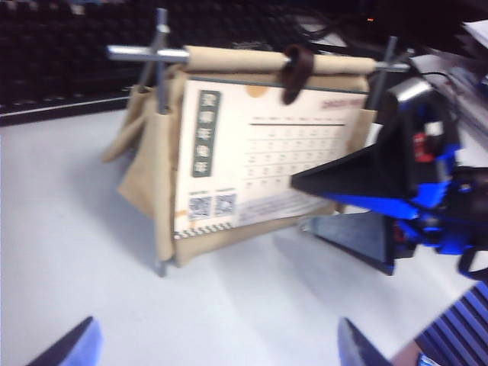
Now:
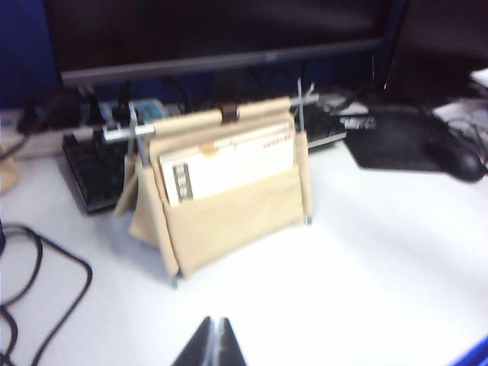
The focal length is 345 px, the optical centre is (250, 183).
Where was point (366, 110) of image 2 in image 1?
[344, 44]
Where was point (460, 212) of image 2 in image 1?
hidden
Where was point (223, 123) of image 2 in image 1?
moved
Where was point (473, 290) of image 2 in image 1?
[432, 264]
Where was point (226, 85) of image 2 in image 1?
out of view
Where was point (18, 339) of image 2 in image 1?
out of view
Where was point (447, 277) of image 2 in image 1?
hidden
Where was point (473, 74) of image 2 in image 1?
[465, 25]
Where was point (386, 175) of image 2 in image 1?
hidden
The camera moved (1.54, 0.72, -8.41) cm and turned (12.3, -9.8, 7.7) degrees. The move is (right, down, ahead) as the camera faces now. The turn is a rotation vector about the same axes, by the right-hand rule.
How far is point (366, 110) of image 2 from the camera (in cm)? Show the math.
Match in image 1: (344, 44)
Lens distortion: small
With the camera's turn undone = (344, 44) rotated by (-12.3, 9.8, -7.7) degrees = (388, 104)
Shift in x = 388 - 366 = 22 px
Pixels from centre = 388 - 250 = 138 px
Depth = (focal length * move right - pixels from centre * move ahead) / shift = (345 * 1.54 - 138 * (-8.41)) / 22 = (531.3 - (-1160.58)) / 22 = 1691.88 / 22 = 76.9 cm
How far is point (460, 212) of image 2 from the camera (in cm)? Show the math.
Match in image 1: hidden, so can't triangulate
Estimated depth ~ 51.0 cm
